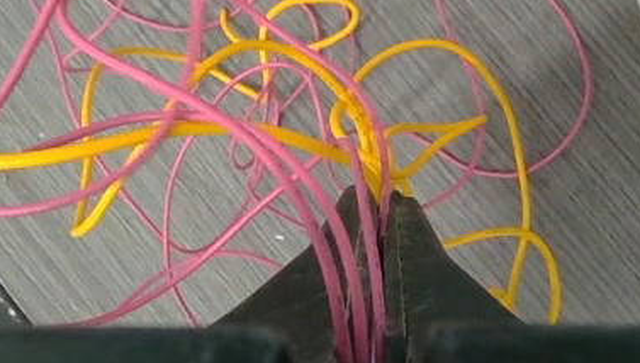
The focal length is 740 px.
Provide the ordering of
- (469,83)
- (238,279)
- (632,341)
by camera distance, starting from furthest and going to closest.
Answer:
1. (238,279)
2. (469,83)
3. (632,341)

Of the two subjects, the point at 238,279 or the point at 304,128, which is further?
the point at 238,279

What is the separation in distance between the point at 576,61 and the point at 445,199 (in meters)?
0.053

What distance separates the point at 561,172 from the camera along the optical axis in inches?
7.56

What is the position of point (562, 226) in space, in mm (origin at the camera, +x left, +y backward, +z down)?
(-66, -195, 12)

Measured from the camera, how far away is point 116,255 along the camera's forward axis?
260 millimetres

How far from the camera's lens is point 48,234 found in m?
0.270

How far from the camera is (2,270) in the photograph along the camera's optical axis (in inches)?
11.15

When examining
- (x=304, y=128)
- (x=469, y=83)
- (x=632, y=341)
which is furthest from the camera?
(x=304, y=128)

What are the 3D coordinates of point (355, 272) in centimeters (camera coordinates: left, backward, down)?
(-0.5, -10.0, 1.2)

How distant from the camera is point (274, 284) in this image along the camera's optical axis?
9.7 centimetres

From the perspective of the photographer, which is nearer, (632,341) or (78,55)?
(632,341)

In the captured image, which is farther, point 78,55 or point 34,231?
point 34,231

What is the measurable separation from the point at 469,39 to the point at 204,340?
17.0cm

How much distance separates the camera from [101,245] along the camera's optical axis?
0.859 feet

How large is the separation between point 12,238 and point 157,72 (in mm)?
91

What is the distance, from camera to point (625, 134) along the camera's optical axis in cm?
18.3

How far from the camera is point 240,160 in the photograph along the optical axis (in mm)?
232

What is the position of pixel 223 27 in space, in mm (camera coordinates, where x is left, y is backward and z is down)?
(27, -212, -44)

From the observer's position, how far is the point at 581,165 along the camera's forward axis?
18.9 cm

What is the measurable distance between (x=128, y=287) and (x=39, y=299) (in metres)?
0.040

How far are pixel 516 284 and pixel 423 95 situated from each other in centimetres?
5.9

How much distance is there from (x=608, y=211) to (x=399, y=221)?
93mm
